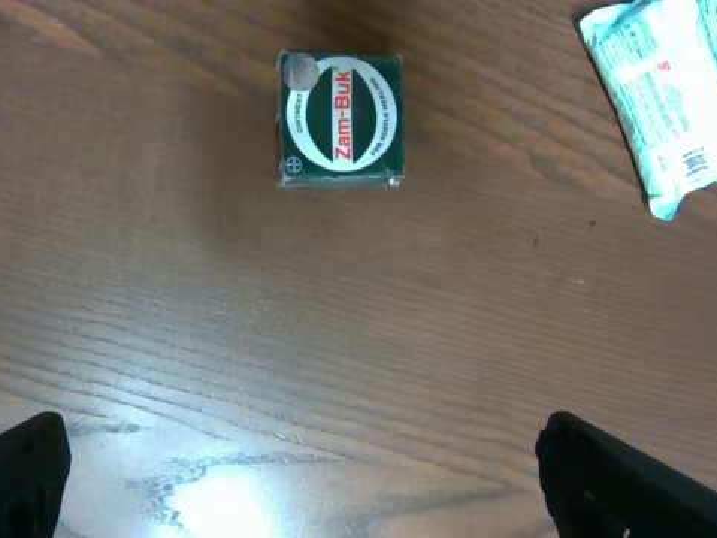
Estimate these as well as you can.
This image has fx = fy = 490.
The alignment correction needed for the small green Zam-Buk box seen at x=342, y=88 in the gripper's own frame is 0.8 inches right and 1.9 inches up.
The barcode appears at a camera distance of 10.7 inches.
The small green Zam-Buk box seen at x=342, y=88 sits 7.4 inches from the gripper's fingertips.
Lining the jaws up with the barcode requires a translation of 8.8 inches right and 0.4 inches up.
